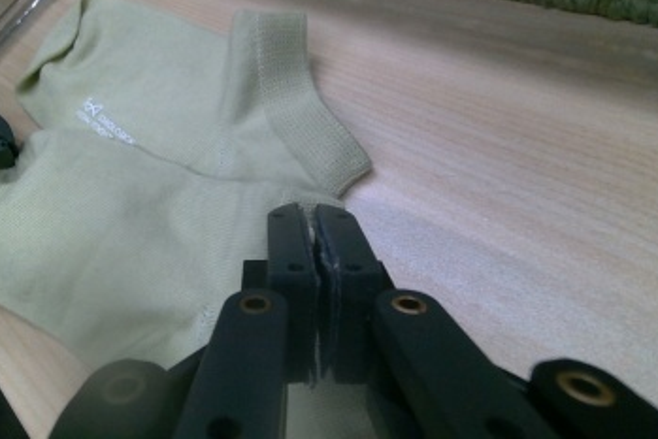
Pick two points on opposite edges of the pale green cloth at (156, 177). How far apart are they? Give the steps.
Physical span ≈ 13.2 cm
Edge pixels: (50, 332), (269, 14)
Apparent span = √((269 − 50)² + (332 − 14)²) = 386 px
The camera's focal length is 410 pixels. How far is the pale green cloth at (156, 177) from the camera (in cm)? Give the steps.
Distance from the camera = focal length × physical span / apparent span = 410 × 13.2 / 386 = 14.0 cm
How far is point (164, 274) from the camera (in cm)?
12.3
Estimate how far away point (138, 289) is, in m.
0.12
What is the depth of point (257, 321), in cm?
6.3
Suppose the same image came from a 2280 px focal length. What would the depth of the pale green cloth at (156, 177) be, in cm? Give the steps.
Distance from the camera = focal length × physical span / apparent span = 2280 × 13.2 / 386 = 78.0 cm
